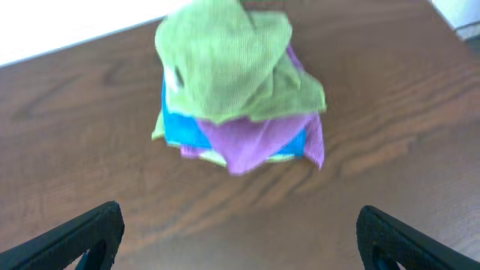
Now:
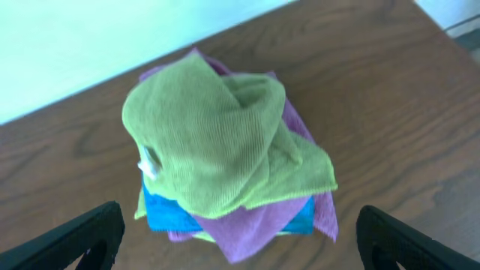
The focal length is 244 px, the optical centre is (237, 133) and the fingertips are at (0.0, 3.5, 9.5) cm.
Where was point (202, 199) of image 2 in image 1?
[216, 104]
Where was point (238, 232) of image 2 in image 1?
[241, 144]
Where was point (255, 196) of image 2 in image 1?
[260, 107]
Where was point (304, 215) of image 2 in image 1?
[297, 143]
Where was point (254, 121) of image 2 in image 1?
[265, 41]
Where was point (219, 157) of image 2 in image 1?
[234, 67]
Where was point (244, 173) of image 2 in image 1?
[252, 84]
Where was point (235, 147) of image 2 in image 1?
[248, 61]
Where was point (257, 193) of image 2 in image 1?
[262, 103]
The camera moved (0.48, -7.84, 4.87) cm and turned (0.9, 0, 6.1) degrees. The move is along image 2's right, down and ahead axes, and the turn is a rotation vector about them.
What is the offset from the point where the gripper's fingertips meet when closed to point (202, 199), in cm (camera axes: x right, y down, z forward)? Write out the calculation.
Match in image 1: (216, 104)
Lens distortion: small
With the camera's turn undone = (216, 104) rotated by (-0.9, 0, -6.1) degrees = (213, 110)
Parallax in y = 110 − 199 = -89 px
Pixels from centre = 110 − 133 = -23 px
Depth = (focal length × move down − pixels from centre × move ahead) / parallax = (244 × (-7.84) − (-23) × 4.87) / (-89) = (-1912.96 − (-112.01)) / (-89) = -1800.95 / (-89) = 20.2 cm
Right of the camera = (x − centre x) × depth / focal length = (202 − 237) × 20.2 / 244 = -2.9 cm
Down from the camera = (y − centre y) × depth / focal length = (199 − 133) × 20.2 / 244 = 5.5 cm
From the fingertips = (right, down, depth) − fingertips = (-2.9, 5.5, 20.2) − (0.0, 3.5, 9.5) = (-2.9, 2.0, 10.7) cm
Between the fingers? no
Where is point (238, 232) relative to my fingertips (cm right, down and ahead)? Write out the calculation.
Match in image 1: (241, 144)
Lens distortion: small
With the camera's turn undone = (241, 144) rotated by (-0.9, 0, -6.1) degrees = (242, 147)
Parallax in y = 147 − 232 = -85 px
Pixels from centre = 147 − 133 = 14 px
Depth = (focal length × move down − pixels from centre × move ahead) / parallax = (244 × (-7.84) − 14 × 4.87) / (-85) = (-1912.96 − 68.18) / (-85) = -1981.14 / (-85) = 23.3 cm
Right of the camera = (x − centre x) × depth / focal length = (238 − 237) × 23.3 / 244 = 0.1 cm
Down from the camera = (y − centre y) × depth / focal length = (232 − 133) × 23.3 / 244 = 9.5 cm
From the fingertips = (right, down, depth) − fingertips = (0.1, 9.5, 23.3) − (0.0, 3.5, 9.5) = (0.1, 6.0, 13.8) cm
Between the fingers? no
